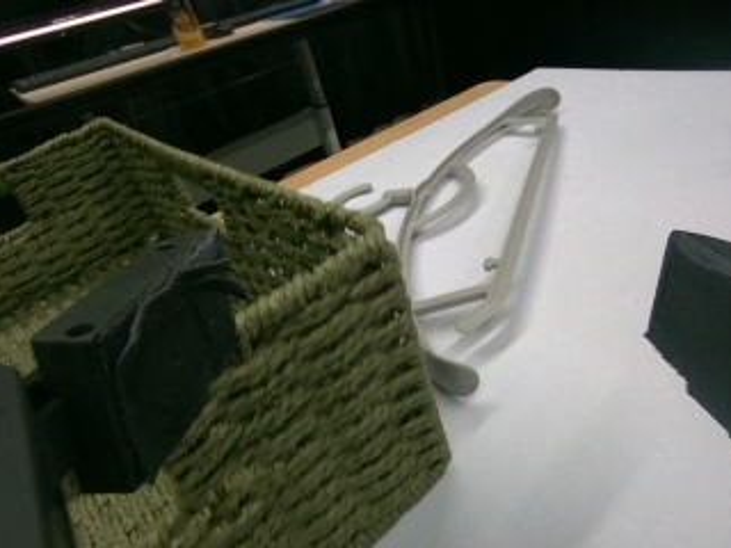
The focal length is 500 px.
[request] I'm trying to figure out how much farther back the spot at 172,172 is than the spot at 558,492. Any idea, in cm?
[reply] 13.3 centimeters.
[request] Less than 100 centimeters from the camera: is that where the spot at 576,94 is? Write 1 for yes and 0 for no.
[reply] 1
[request] Work out which of the spot at 672,108 and the spot at 304,275 is closer to the camera.
[reply] The spot at 304,275.
[request] Please tell me the depth of the spot at 563,519 as seen from the camera. (in cm)
[reply] 18.1 centimeters.
[request] How much distance lies between the spot at 576,94 and the spot at 304,275, point to point, in cm?
[reply] 55.6 centimeters.
[request] Please give distance of the spot at 672,108 from the spot at 172,172. (in cm)
[reply] 47.5 centimeters.
[request] Measure how far the spot at 558,492 and the spot at 563,519 are from each other. (in cm)
[reply] 1.1 centimeters.
[request] In this picture, how far from the camera is the spot at 268,279, in cm?
[reply] 26.1 centimeters.
